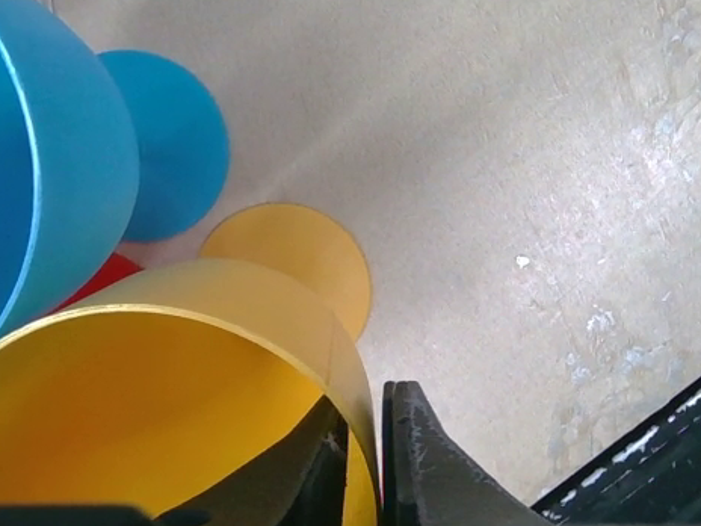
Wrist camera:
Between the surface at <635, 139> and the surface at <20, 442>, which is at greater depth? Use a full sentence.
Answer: Comparing how far the surface at <635, 139> and the surface at <20, 442> are from the camera, the farther is the surface at <635, 139>.
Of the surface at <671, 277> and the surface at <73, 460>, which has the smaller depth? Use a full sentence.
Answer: The surface at <671, 277> and the surface at <73, 460> differ in depth, and the closer of them is the surface at <73, 460>.
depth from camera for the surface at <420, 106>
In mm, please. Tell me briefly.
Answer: The surface at <420, 106> is at a depth of 264 mm.
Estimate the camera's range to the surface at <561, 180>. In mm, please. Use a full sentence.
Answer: From where the picture was taken, the surface at <561, 180> is about 267 mm away.
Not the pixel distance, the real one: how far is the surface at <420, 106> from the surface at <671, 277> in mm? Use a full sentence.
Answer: In the real scene, the surface at <420, 106> and the surface at <671, 277> are separated by 133 mm, point to point.
